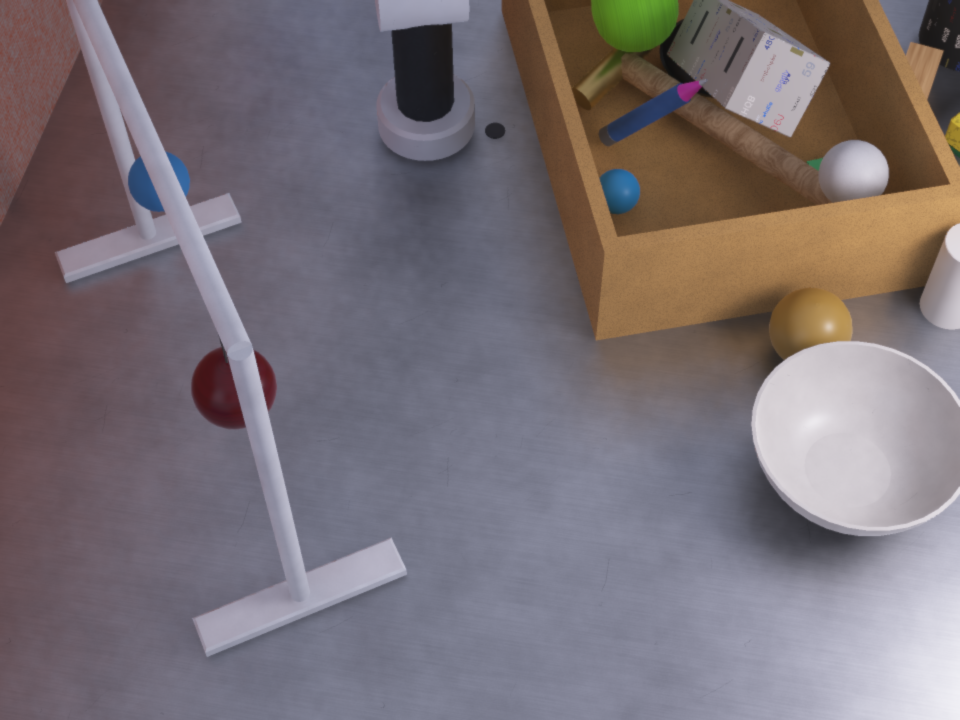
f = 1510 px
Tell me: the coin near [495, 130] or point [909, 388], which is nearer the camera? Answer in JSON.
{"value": "point [909, 388]"}
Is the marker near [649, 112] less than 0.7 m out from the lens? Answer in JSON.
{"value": false}
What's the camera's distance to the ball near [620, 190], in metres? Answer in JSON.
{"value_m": 1.31}
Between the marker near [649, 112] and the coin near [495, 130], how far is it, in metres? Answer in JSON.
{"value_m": 0.15}
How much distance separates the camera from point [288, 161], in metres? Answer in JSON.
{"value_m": 1.38}
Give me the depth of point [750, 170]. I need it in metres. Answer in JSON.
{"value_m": 1.37}
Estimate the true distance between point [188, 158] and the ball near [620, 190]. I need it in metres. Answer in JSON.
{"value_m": 0.40}
